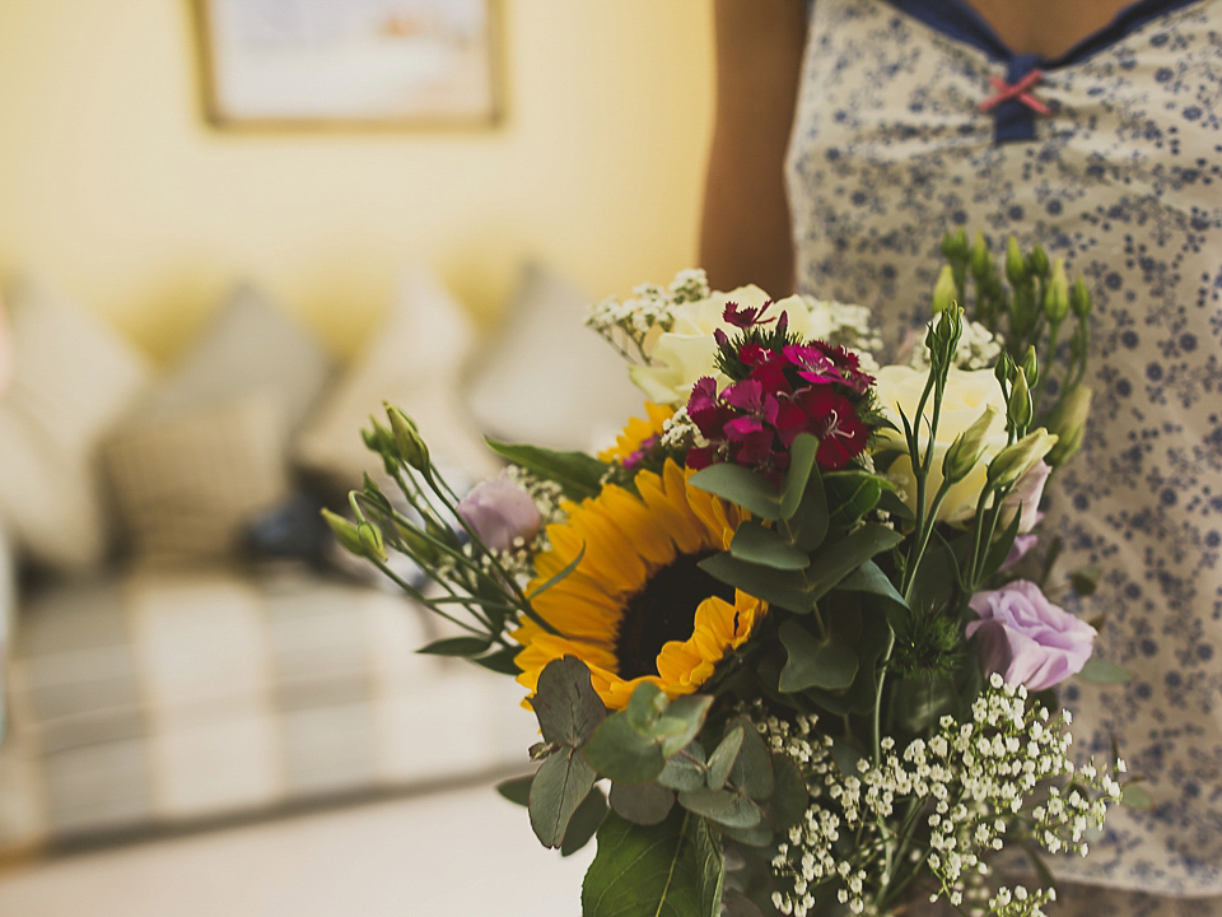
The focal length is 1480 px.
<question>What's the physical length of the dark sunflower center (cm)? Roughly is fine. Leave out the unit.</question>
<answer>6</answer>
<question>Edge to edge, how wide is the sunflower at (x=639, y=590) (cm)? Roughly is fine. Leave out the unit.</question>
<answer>11</answer>
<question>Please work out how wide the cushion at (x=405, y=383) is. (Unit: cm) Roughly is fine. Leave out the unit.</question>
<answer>42</answer>
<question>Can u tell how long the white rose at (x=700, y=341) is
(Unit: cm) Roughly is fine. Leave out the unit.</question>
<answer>8</answer>
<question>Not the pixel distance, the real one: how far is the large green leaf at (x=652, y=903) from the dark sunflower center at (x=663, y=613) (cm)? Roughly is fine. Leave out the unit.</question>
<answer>12</answer>
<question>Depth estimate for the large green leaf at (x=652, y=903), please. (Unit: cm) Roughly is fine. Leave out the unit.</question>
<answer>55</answer>
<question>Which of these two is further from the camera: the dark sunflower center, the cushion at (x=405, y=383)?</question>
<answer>cushion</answer>
